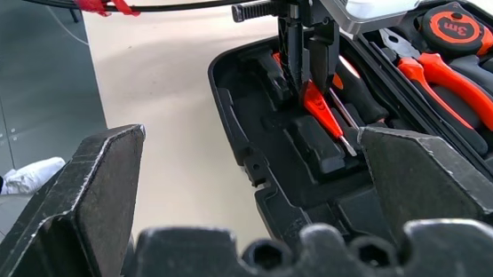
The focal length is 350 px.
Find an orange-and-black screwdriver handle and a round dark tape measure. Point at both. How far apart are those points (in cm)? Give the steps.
Orange-and-black screwdriver handle: pixel (408, 66), depth ≈ 28.8 cm
Round dark tape measure: pixel (453, 34), depth ≈ 30.9 cm
Offset across the image ≈ 6.1 cm
Depth offset = 30.9 - 28.8 = 2.1 cm
Distance = √(offset across the image² + depth offset²) = √(6.1² + 2.1²) = 6.5 cm
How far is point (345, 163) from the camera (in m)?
0.245
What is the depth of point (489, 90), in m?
0.272
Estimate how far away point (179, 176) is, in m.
0.264
